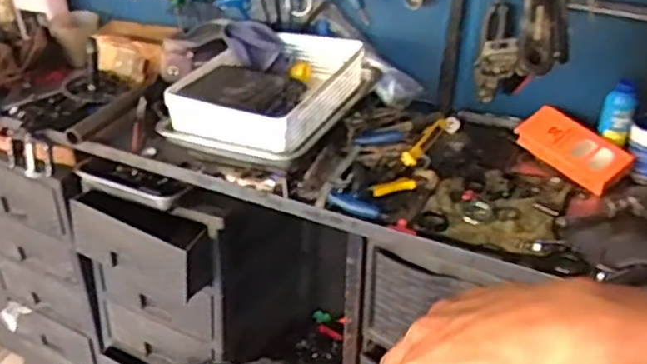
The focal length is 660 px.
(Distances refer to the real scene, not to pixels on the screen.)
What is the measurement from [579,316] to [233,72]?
36.75 inches

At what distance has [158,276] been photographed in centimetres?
127.6

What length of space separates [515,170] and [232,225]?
658 millimetres

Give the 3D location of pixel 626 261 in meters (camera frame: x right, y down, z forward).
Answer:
(0.402, 0.107, 0.920)

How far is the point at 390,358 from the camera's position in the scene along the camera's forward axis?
1.404 ft

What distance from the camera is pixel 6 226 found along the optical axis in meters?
1.521

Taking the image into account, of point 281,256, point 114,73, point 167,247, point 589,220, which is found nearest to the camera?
point 589,220

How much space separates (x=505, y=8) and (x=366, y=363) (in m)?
0.650

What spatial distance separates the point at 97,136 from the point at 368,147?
1.683 feet

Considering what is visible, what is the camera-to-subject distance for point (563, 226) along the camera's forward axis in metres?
1.040

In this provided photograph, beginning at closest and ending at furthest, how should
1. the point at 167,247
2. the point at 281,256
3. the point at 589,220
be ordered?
1. the point at 589,220
2. the point at 167,247
3. the point at 281,256

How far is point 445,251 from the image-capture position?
98.1cm

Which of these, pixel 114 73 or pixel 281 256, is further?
pixel 281 256

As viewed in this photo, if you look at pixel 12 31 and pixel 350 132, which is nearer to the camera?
pixel 350 132

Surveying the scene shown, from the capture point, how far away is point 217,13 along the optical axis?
1.464 m

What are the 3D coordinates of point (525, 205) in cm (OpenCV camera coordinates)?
(32.0, 3.8, 108.6)

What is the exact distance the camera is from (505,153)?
1.207 m

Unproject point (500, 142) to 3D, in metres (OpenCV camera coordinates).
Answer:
(0.315, -0.071, 1.230)

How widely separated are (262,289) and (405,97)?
2.068 feet

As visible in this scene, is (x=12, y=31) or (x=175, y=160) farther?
(x=12, y=31)

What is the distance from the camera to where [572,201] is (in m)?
1.107

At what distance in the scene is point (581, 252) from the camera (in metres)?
0.975

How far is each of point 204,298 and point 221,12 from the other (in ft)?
2.045
